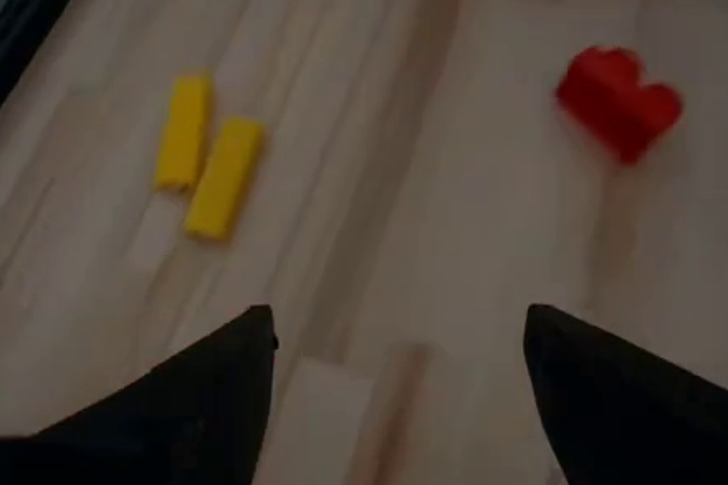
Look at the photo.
For alignment with the red block at <629, 111>, is a left correction of the hand required? Yes or no?
no
Tell me the along-axis distance from the gripper's tips to the red block at <629, 111>. A rough figure will do. Reply in plain English.
About 0.20 m, forward only.
Q: Based on the wrist camera image, which vertical direction must the end effector shift to point directly at the red block at <629, 111>? Reply in plain English.
Up, in the image.
